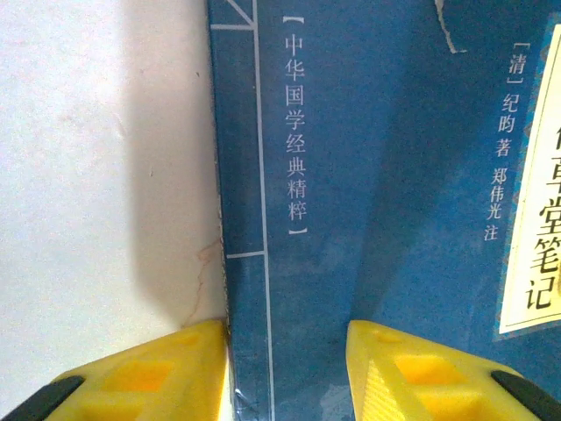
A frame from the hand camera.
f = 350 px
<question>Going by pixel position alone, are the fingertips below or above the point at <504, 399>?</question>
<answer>Above</answer>
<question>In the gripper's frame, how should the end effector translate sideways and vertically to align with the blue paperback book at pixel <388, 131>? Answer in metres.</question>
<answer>Right by 0.024 m; up by 0.053 m</answer>
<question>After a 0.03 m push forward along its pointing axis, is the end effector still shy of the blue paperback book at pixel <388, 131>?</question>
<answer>No</answer>
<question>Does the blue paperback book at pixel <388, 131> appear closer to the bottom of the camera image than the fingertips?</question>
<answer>No</answer>
